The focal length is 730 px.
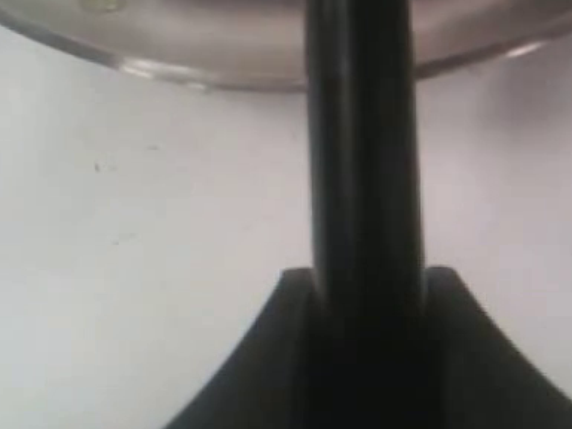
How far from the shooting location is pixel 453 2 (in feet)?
0.445

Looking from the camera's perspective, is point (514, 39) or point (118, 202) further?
point (118, 202)

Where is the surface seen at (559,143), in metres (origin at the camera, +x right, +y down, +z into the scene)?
(0.056, -0.015, 0.145)

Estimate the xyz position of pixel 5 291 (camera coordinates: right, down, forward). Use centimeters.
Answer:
(-6.7, 1.8, 18.7)

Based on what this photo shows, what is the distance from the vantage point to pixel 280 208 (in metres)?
0.164

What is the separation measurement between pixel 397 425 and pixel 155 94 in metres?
0.093

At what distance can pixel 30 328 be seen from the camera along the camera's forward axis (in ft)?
0.617

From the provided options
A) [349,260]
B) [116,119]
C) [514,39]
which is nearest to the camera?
[349,260]

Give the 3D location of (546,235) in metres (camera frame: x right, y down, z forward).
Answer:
(0.055, 0.005, 0.151)

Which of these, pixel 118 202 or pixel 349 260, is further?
pixel 118 202

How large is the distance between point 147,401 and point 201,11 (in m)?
0.095

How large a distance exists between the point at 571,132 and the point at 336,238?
68 mm

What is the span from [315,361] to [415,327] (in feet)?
0.048

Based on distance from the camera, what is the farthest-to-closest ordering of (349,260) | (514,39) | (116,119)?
(116,119) > (514,39) > (349,260)

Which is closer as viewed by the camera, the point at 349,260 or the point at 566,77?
the point at 349,260

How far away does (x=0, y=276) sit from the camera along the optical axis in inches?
7.31

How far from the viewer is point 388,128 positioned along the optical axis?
0.331 ft

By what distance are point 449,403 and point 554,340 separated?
0.278 feet

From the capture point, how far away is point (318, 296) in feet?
0.352

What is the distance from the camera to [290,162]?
0.526 feet

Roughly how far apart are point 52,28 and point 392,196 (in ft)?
0.288

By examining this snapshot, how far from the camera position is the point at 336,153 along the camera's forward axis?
0.335ft

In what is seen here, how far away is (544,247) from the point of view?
0.152 meters
